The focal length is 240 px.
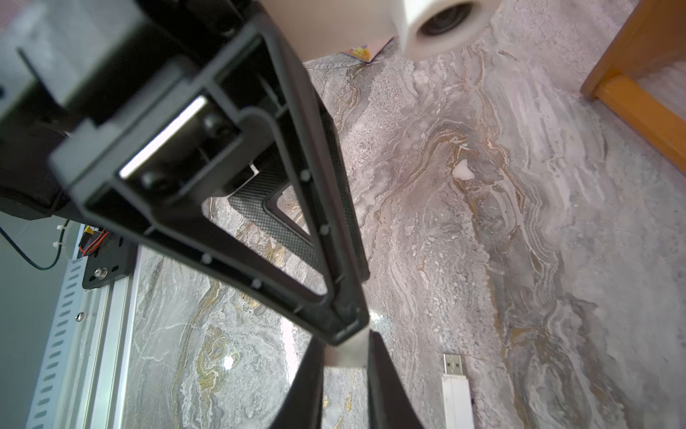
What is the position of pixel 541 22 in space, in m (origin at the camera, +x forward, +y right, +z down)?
(0.271, 0.224, -0.198)

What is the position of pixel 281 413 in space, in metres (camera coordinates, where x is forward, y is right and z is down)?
(0.060, -0.015, 0.047)

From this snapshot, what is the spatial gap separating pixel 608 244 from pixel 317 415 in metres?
0.237

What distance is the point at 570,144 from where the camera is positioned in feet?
0.703

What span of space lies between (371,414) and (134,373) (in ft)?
0.980

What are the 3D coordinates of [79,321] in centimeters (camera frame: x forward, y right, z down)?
(29.6, -32.5, 12.8)

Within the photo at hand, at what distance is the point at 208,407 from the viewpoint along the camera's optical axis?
21.7 cm

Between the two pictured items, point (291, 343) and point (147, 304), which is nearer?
point (291, 343)

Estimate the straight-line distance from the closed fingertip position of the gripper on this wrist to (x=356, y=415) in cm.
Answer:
13.1

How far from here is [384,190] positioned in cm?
24.7

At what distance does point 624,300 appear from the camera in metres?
0.167

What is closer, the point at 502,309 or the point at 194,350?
the point at 502,309

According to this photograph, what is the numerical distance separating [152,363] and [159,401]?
3.6 cm

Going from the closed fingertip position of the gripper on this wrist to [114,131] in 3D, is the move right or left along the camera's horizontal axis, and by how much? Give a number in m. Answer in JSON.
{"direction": "left", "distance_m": 0.057}

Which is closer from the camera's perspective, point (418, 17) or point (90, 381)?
point (418, 17)

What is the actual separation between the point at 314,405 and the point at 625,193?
269mm

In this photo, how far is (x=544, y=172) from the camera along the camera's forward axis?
0.211m

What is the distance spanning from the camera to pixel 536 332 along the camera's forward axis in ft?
0.568

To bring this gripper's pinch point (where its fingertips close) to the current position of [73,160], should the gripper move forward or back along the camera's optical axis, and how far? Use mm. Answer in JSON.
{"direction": "back", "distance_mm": 35}

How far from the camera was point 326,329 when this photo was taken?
89mm

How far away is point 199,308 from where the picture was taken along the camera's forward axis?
256mm

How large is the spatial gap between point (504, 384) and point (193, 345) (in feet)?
0.902

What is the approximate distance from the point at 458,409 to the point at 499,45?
338mm

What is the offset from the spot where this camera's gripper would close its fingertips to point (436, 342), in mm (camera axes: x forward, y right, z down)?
(92, 72, 45)

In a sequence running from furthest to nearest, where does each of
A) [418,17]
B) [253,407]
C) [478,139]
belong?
[478,139], [253,407], [418,17]

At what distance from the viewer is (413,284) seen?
8.16 inches

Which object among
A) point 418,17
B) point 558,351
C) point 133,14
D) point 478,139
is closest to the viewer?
point 133,14
